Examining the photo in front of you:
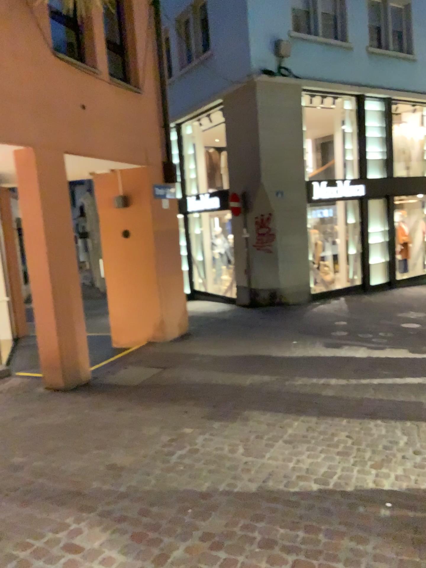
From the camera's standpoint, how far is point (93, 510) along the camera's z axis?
2.71 meters

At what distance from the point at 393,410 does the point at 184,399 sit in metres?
1.92

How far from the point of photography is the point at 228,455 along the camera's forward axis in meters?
3.37

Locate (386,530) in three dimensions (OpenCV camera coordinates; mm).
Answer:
(891, 1293, 2428)

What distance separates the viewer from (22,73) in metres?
4.68

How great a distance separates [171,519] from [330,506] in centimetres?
90

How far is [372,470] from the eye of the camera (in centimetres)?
307

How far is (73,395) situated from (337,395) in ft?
8.68

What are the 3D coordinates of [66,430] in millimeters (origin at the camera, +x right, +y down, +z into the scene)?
(-1204, 1263, 3922)

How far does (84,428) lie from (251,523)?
1.91 meters

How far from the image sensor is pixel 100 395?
4.85 m

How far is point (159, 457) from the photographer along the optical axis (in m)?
3.37

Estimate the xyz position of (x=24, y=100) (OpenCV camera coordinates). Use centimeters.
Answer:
(-185, -176, 468)

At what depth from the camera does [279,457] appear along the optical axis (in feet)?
10.9

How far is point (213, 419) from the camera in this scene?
13.4ft

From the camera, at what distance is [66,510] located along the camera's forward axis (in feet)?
8.91
